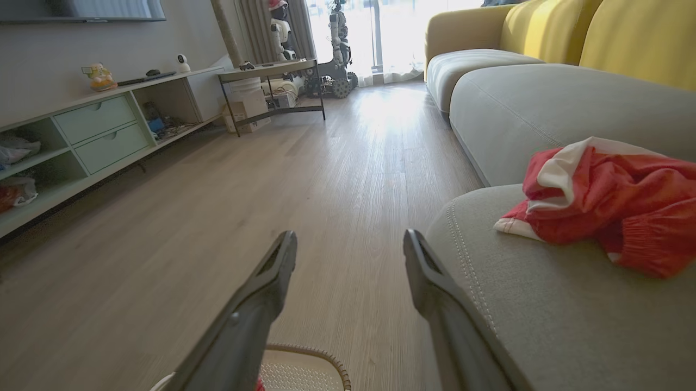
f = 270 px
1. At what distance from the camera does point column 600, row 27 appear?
43.8 inches
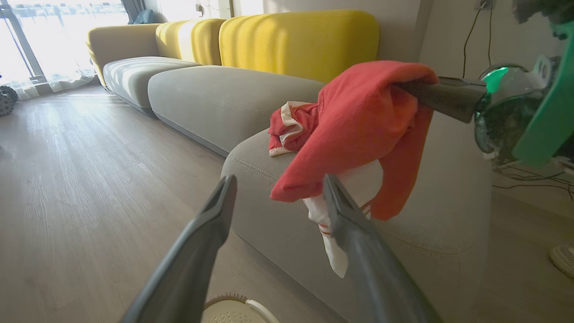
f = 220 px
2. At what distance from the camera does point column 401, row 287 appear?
2.3 inches
